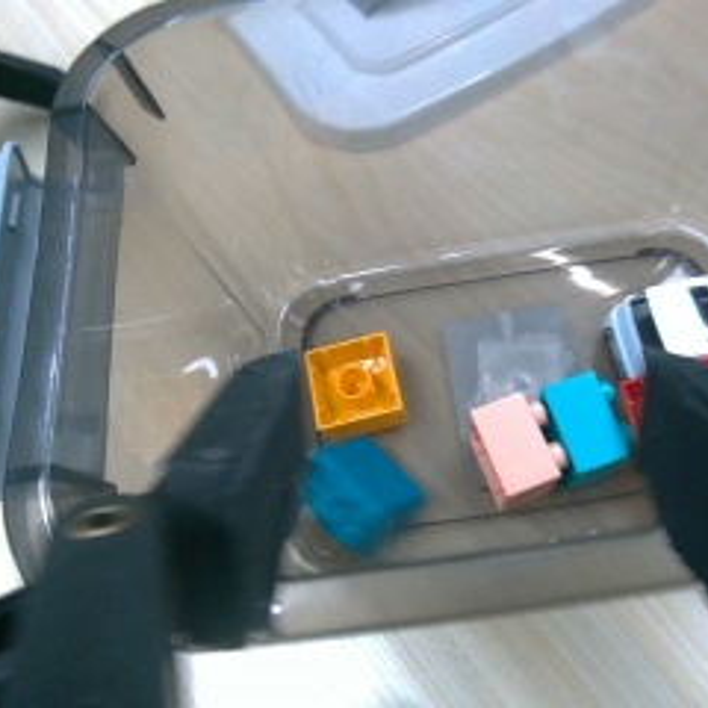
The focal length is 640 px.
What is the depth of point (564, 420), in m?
0.21
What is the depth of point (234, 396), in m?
0.09
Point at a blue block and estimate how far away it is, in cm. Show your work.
Location: (364, 497)
Edges: (324, 523), (389, 459)
Span in the image = sqrt((389 - 324)^2 + (523 - 459)^2) = 91 px
True span: about 3.3 cm
Distance = focal length * true span / span in the image = 640 * 3.3 / 91 = 23.2 cm
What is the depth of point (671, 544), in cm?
10.6
